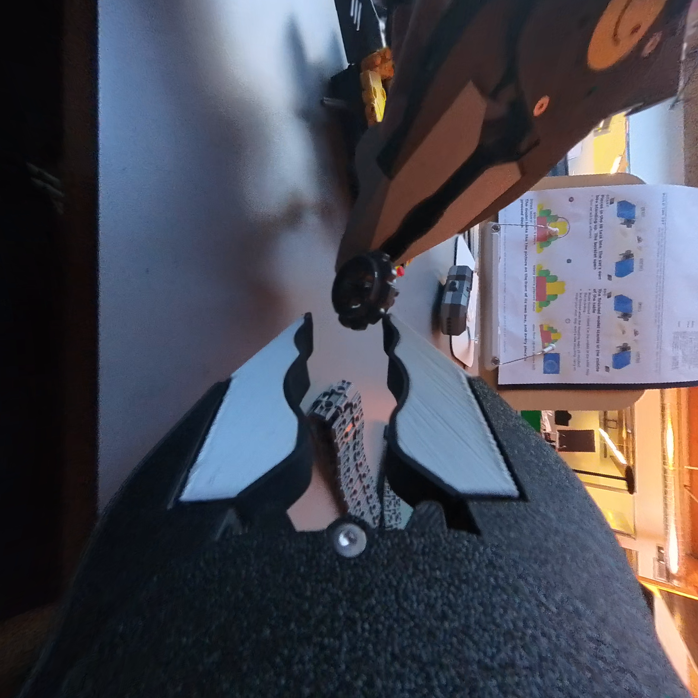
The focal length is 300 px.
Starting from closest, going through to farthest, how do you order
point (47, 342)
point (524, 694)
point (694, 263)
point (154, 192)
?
point (524, 694)
point (47, 342)
point (154, 192)
point (694, 263)

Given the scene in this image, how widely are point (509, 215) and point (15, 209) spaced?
503 mm

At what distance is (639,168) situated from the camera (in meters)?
4.390

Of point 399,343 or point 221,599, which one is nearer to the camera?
point 221,599

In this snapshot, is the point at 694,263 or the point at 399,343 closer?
the point at 399,343

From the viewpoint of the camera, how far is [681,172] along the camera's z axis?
4381 millimetres

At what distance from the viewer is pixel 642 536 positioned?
481.8 cm

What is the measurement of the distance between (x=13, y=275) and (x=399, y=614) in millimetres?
130

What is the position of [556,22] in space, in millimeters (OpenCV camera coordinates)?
(67, -105, 96)

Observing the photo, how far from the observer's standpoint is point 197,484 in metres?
0.065

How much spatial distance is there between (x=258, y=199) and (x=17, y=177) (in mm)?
92

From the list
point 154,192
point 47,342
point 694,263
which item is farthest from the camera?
point 694,263

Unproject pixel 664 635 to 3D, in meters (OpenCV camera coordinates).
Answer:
(4.675, 4.241, 4.422)

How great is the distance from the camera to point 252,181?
158 millimetres

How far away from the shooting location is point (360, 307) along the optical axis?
0.442 feet

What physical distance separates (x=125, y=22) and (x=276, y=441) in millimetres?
159

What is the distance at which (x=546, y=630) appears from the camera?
4.2 centimetres

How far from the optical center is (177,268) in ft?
0.409

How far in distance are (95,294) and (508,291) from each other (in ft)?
1.541

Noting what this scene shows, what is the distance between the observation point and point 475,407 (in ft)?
0.277

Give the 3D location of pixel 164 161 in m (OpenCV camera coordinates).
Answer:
(-0.074, -0.075, 0.121)

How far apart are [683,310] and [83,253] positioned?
673 millimetres

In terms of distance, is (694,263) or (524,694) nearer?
(524,694)
